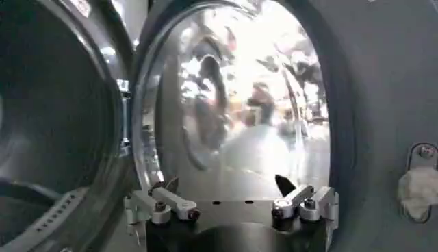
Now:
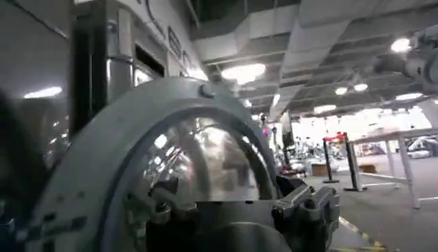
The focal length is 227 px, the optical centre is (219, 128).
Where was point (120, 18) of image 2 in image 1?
out of view
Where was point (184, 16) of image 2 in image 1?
out of view
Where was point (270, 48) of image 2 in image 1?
out of view
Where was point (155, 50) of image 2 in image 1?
out of view
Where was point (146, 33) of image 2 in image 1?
out of view
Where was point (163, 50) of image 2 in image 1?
out of view
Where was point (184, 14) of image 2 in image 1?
out of view
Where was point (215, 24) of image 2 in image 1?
out of view
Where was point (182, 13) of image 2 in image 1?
out of view
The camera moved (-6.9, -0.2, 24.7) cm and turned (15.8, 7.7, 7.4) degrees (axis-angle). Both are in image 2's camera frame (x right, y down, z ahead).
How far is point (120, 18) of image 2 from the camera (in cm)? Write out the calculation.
Match in image 1: out of view, so can't triangulate
Estimated depth ~ 48.1 cm
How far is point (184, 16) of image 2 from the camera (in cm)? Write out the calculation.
Match in image 1: out of view, so can't triangulate
Estimated depth ~ 480.2 cm
